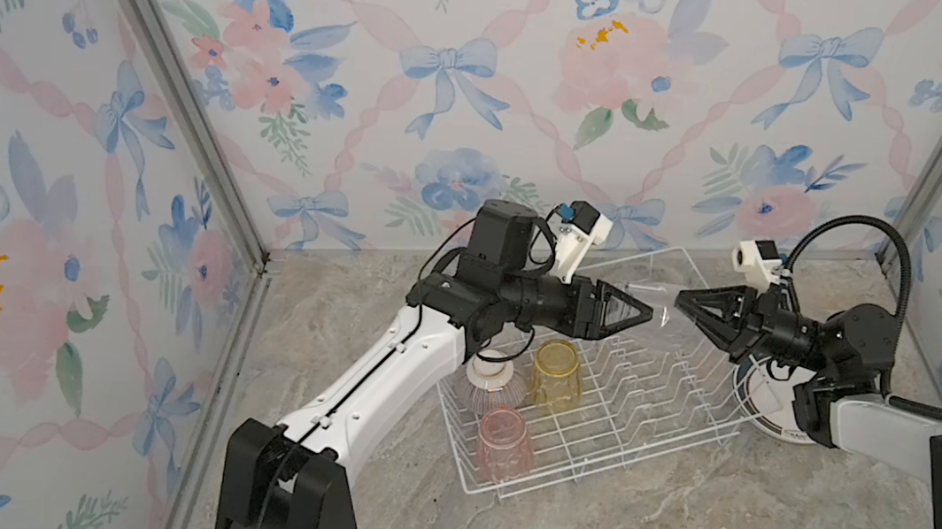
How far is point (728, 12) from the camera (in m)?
0.931
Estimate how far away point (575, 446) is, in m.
0.976
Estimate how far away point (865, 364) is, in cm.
66.5
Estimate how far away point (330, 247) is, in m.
1.251
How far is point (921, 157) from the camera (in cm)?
109.9
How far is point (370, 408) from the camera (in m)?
0.519
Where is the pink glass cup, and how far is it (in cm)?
(505, 450), 87.1 cm
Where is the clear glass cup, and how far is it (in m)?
(725, 501), 0.925 m
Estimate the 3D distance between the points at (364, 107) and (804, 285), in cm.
81.5
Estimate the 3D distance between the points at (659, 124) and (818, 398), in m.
0.537
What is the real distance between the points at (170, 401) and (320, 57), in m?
0.556
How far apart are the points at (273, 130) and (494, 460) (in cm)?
64.3
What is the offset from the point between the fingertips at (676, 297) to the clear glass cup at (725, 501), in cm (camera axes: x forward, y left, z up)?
15.2, -10.1, -27.9
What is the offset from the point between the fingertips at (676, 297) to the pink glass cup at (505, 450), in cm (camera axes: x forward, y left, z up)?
9.7, 20.5, -19.8
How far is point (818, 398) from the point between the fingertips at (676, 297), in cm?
19.0
